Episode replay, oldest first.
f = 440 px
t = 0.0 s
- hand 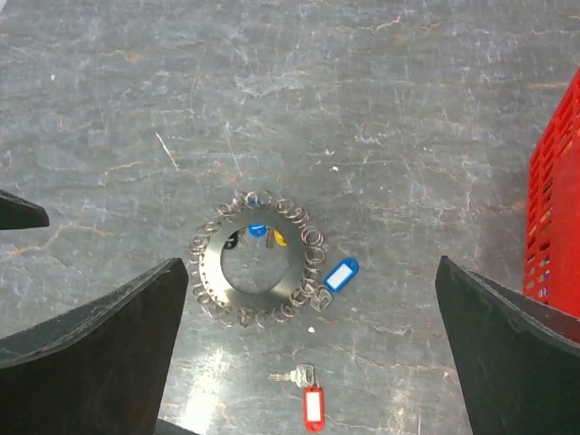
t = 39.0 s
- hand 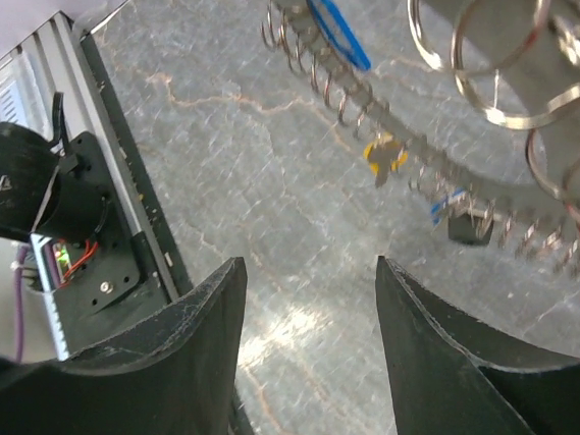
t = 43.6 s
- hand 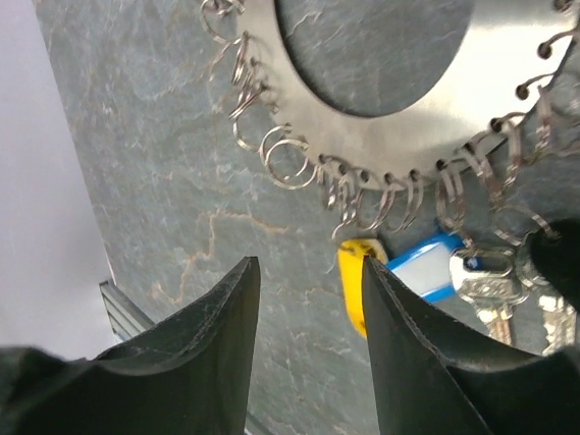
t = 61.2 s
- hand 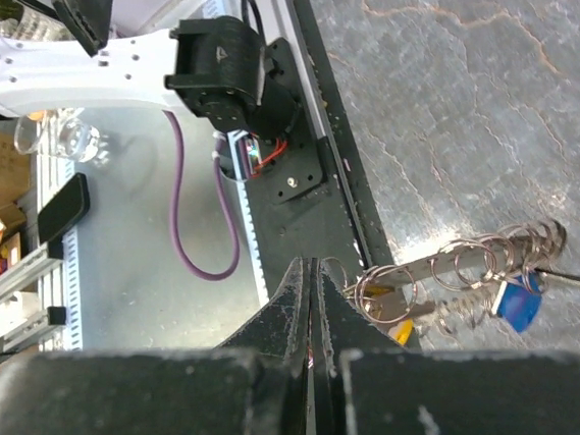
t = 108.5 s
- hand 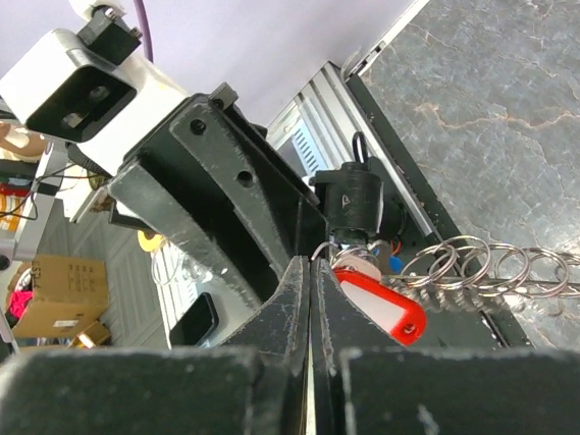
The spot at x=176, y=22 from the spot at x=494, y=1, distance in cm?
42.4
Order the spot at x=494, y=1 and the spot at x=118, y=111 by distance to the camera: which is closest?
spot at x=118, y=111
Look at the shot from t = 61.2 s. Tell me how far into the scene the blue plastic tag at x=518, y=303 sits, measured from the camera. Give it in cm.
32.2
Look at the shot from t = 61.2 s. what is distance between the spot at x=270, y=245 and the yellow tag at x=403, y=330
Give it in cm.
17.2
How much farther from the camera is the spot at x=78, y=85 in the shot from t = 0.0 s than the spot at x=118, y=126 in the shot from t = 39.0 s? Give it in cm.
17.0
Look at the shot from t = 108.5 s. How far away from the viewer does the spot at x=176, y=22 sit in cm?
61.1
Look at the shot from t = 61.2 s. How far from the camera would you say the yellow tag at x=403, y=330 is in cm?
37.4
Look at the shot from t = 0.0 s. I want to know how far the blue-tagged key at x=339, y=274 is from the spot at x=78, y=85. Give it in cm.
47.8
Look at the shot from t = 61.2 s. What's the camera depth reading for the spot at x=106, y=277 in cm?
65.1
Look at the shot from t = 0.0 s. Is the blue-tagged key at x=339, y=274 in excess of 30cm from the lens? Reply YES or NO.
YES
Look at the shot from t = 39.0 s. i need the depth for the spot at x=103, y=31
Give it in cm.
55.3
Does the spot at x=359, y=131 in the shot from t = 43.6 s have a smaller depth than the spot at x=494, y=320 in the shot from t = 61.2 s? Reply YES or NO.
YES
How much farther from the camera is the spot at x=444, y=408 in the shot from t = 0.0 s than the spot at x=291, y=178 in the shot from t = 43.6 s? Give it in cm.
25.8
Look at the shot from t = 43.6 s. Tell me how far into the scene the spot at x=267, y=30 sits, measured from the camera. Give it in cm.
18.7
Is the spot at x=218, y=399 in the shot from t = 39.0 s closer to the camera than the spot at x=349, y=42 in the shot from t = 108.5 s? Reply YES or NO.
YES
